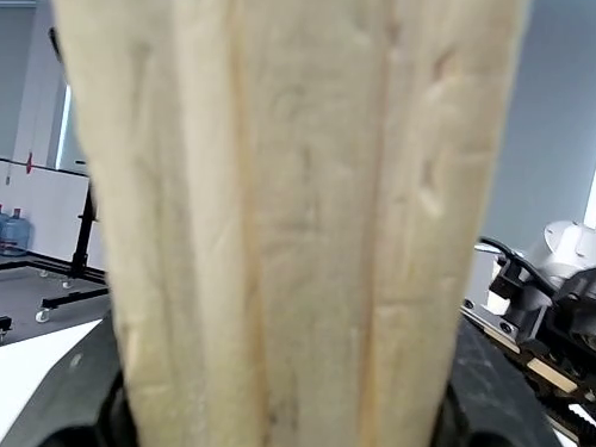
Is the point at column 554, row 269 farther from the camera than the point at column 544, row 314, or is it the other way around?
point at column 554, row 269
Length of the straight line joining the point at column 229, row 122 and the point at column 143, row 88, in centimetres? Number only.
1.1
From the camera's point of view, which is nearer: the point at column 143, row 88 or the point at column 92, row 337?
point at column 143, row 88
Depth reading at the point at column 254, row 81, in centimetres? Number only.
4.2
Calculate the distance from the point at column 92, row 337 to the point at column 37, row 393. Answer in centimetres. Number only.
1.2
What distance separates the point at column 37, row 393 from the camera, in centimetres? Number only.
5.6
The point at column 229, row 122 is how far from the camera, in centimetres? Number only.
4.3
